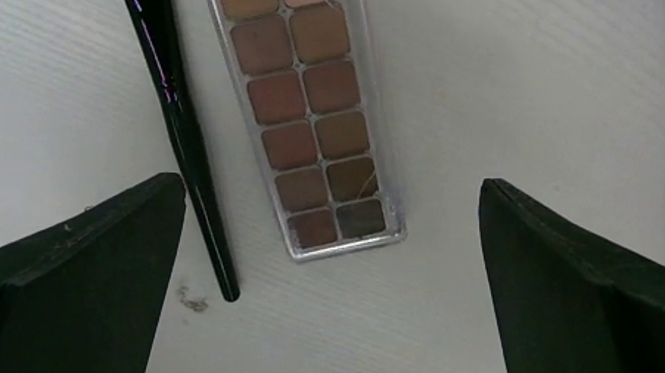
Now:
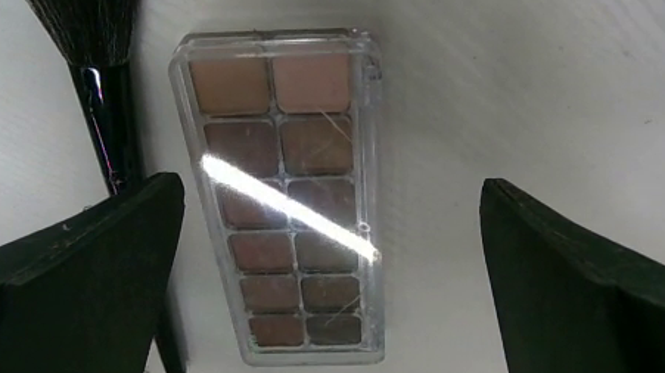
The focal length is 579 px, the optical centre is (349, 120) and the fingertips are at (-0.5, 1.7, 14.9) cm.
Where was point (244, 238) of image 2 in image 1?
[273, 133]
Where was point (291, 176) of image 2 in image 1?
[303, 64]
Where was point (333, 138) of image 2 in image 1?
[331, 23]
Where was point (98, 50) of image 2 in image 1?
out of view
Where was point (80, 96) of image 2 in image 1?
[132, 17]
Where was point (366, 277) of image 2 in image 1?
[378, 156]
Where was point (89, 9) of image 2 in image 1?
out of view
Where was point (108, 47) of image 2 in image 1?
out of view
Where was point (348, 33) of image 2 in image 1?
out of view
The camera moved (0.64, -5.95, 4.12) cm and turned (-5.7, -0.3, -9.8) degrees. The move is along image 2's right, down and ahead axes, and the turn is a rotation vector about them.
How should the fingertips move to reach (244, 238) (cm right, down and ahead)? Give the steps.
Same point in image 1: (273, 133)
Lens distortion: small
Without the rotation = (273, 133) rotated by (5.7, 0.3, 9.8) degrees = (280, 63)
Disparity in y = 63 - 238 = -175 px
Pixels from centre = 63 - 120 = -57 px
Depth = (focal length * move down - pixels from centre * move ahead) / disparity = (579 * (-5.95) - (-57) * 4.12) / (-175) = (-3445.05 - (-234.84)) / (-175) = -3210.21 / (-175) = 18.3 cm
Right of the camera = (x - centre x) * depth / focal length = (244 - 349) * 18.3 / 579 = -3.3 cm
Down from the camera = (y - centre y) * depth / focal length = (238 - 120) * 18.3 / 579 = 3.7 cm
Offset = (right, down, depth) - fingertips = (-3.3, 3.7, 18.3) - (-0.5, 1.7, 14.9) = (-2.8, 2.0, 3.4) cm
Between the fingers? no
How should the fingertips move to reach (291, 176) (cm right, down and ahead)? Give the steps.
Same point in image 1: (303, 64)
Lens distortion: small
Without the rotation = (303, 64) rotated by (5.7, 0.3, 9.8) degrees = (321, -2)
Disparity in y = -2 - 176 = -178 px
Pixels from centre = -2 - 120 = -122 px
Depth = (focal length * move down - pixels from centre * move ahead) / disparity = (579 * (-5.95) - (-122) * 4.12) / (-178) = (-3445.05 - (-502.64)) / (-178) = -2942.41 / (-178) = 16.5 cm
Right of the camera = (x - centre x) * depth / focal length = (291 - 349) * 16.5 / 579 = -1.7 cm
Down from the camera = (y - centre y) * depth / focal length = (176 - 120) * 16.5 / 579 = 1.6 cm
Offset = (right, down, depth) - fingertips = (-1.7, 1.6, 16.5) - (-0.5, 1.7, 14.9) = (-1.2, -0.1, 1.6) cm
Between the fingers? maybe
